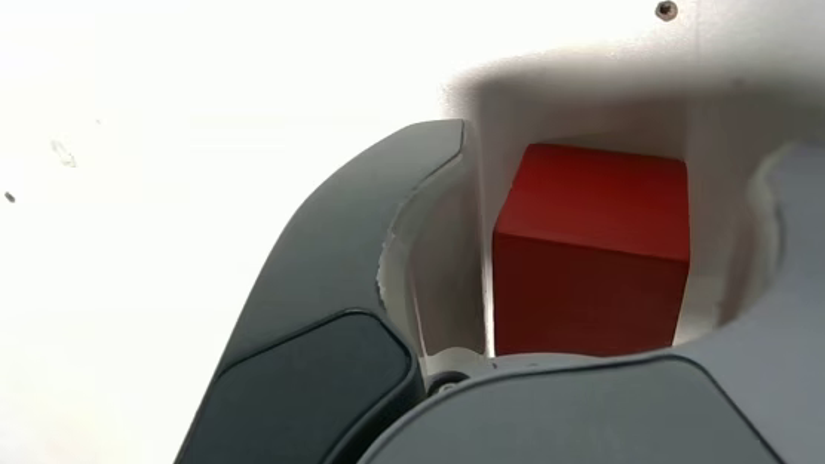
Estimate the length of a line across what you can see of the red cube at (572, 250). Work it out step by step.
True size ~ 4.1 cm
Opposite edges: (493, 249), (689, 252)
Size in pixels = sqrt((689 - 493)**2 + (252 - 249)**2) = 196 px
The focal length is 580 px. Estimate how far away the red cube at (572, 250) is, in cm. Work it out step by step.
Depth = focal length * true size / size in pixels = 580 * 4.1 / 196 = 12.1 cm
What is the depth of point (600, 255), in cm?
12.2
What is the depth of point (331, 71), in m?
0.162
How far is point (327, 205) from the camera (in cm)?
9.4
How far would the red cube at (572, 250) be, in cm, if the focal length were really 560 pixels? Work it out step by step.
Depth = focal length * true size / size in pixels = 560 * 4.1 / 196 = 11.7 cm
